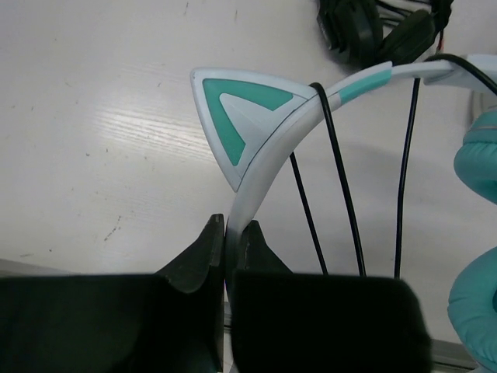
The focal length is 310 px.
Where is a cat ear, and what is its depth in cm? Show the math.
Pixel: (242, 105)
Edges: (192, 72), (269, 136)
Size in pixels = √((269 − 192)² + (136 − 72)²) = 100 px
Actual size ≈ 4.0 cm
Distance from the camera = focal length × actual size ÷ size in pixels = 310 × 4.0 ÷ 100 = 12.4 cm
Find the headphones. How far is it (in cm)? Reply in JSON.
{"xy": [351, 23], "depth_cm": 33.9}
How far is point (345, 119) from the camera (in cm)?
41.2
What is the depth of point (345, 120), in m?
0.412
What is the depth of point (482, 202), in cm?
43.1
